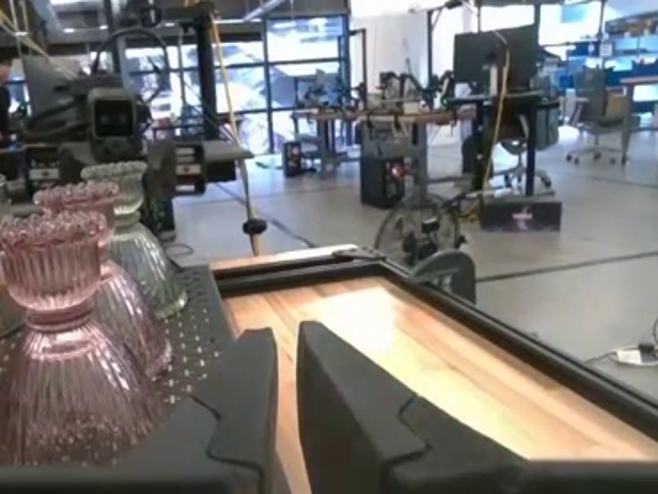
The spot at x=644, y=175 has a depth from the camera of 594 cm.
Between the spot at x=364, y=202 and the pink holder at x=59, y=343, the nearer to the camera turns out to be the pink holder at x=59, y=343.
The actual distance between the pink holder at x=59, y=343 and the spot at x=380, y=293 is close to 62 cm.
From the viewpoint of this photo, the spot at x=380, y=293 is 78 cm away.
